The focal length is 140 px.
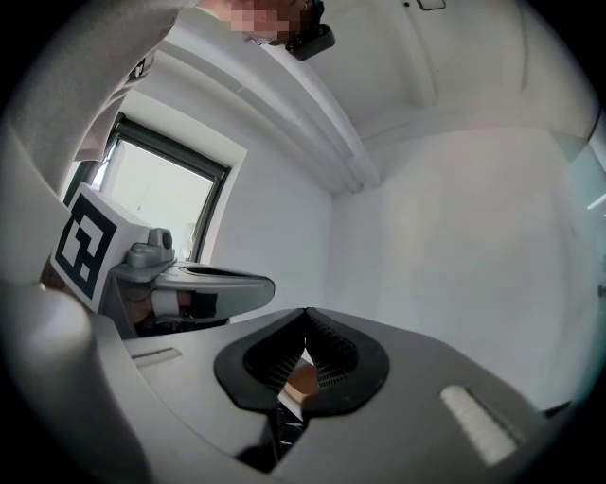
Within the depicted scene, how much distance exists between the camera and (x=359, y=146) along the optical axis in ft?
2.792

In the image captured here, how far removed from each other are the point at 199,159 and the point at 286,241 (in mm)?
856

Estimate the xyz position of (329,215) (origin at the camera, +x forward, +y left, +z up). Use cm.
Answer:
(145.0, -25.7, 27.2)

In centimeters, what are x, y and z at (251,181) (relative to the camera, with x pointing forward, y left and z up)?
(81.7, 32.5, 37.3)

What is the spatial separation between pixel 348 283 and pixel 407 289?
47.3cm

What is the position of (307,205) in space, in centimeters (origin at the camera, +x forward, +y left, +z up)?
(120.4, -2.7, 30.7)

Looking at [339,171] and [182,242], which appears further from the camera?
[339,171]

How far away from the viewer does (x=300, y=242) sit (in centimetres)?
112.2

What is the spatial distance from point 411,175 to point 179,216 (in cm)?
189.9

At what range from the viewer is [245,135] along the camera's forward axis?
768 millimetres

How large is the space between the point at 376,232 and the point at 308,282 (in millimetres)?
710

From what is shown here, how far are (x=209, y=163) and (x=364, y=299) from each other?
155.4cm

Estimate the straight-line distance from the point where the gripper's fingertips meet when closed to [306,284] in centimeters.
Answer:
108.3

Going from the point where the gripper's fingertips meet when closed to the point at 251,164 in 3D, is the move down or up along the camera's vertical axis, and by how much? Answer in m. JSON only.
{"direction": "up", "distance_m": 0.537}

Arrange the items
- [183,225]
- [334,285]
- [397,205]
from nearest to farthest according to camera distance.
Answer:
[183,225] < [397,205] < [334,285]

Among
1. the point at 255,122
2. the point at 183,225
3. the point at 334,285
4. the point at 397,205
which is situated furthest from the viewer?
the point at 334,285

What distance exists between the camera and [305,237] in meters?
1.167

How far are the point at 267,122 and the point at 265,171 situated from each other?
0.342m

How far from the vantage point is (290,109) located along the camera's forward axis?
65.7 centimetres

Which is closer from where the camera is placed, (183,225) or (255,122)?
(255,122)

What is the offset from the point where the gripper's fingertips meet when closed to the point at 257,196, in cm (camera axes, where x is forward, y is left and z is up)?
(73.9, 28.6, 33.5)

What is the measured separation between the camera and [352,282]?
3.811 ft

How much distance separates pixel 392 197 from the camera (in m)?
1.087

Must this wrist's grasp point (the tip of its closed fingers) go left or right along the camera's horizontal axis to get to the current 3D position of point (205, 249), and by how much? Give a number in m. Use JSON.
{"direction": "left", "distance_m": 0.568}

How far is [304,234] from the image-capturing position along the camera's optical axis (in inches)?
45.57

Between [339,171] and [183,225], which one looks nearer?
[183,225]

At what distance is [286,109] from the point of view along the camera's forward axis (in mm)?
654
